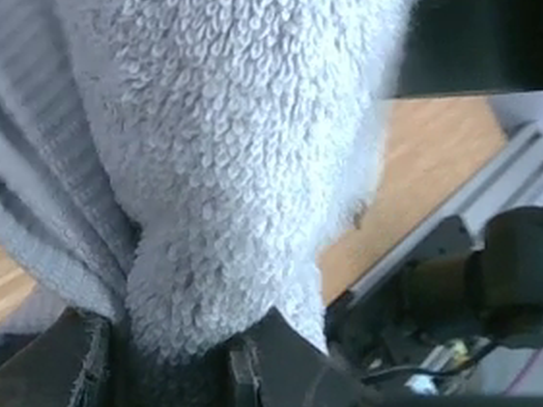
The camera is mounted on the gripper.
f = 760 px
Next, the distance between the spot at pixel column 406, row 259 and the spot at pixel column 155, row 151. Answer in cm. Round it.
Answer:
53 cm
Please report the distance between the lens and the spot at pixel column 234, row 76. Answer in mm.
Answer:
95 mm
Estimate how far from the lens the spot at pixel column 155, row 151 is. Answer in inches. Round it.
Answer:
4 in
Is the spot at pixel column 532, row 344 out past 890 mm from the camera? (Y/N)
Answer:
N
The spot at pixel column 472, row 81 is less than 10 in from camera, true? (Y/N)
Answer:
Y
